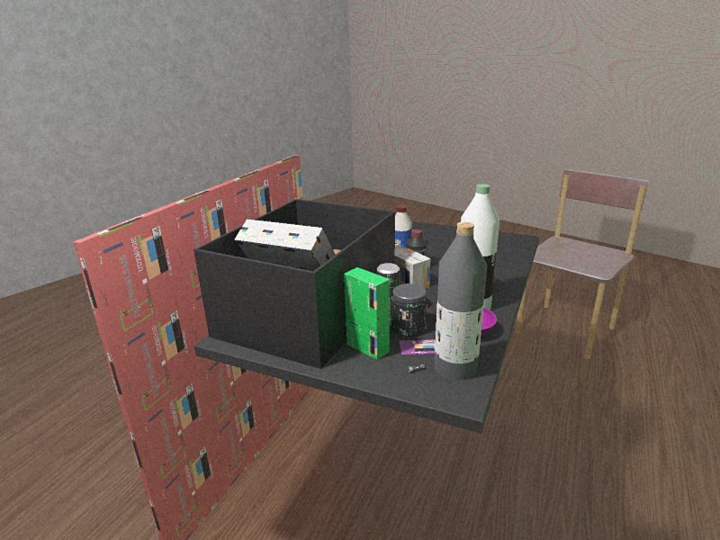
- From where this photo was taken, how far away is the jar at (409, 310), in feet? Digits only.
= 3.6
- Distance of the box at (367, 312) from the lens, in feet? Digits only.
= 3.3
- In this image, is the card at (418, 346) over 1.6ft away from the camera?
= Yes.
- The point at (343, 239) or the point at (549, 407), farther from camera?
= point at (549, 407)
